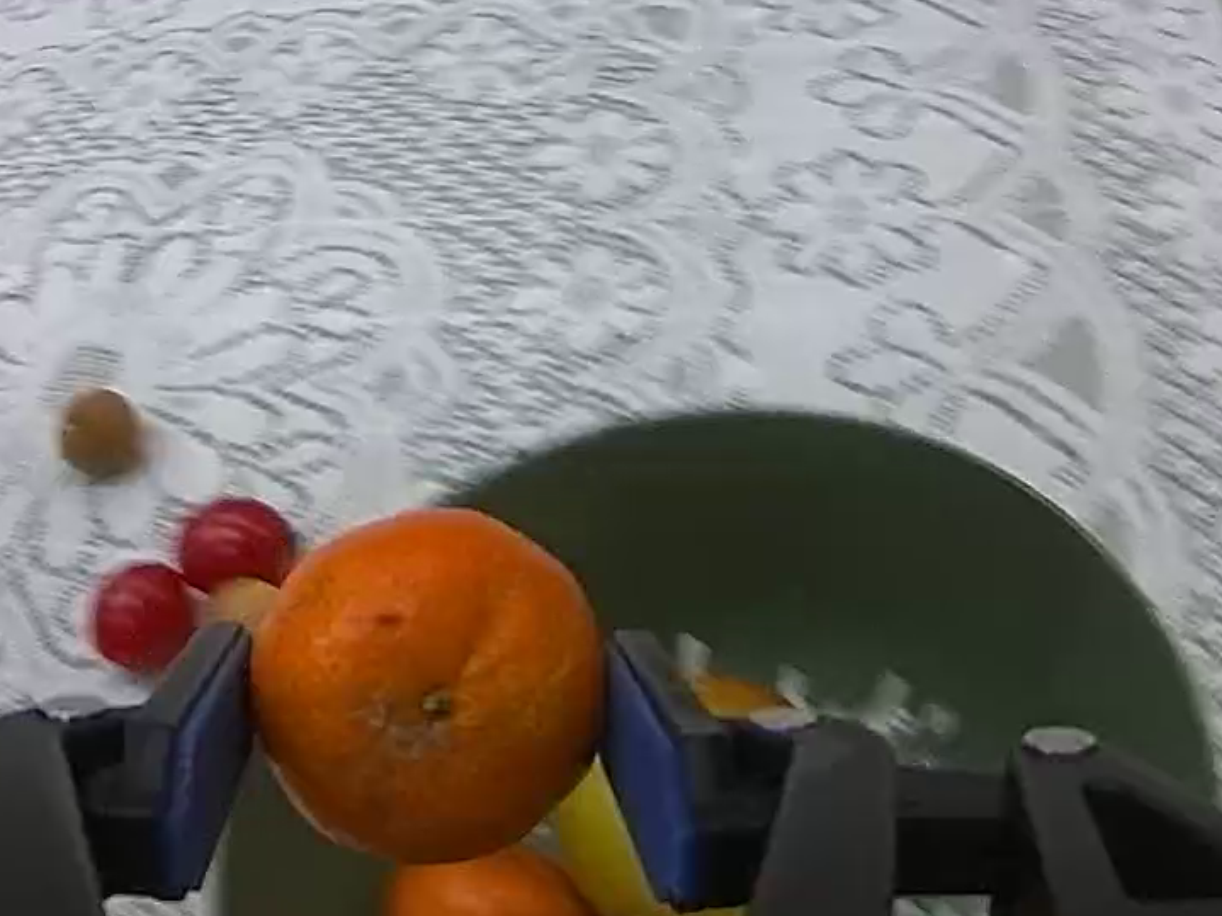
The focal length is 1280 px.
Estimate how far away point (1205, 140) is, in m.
0.410
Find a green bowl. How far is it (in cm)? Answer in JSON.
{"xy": [860, 566], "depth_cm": 28.5}
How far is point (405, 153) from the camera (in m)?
0.495
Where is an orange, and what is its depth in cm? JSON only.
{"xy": [427, 658], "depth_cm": 13.2}
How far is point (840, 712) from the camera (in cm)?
30.6
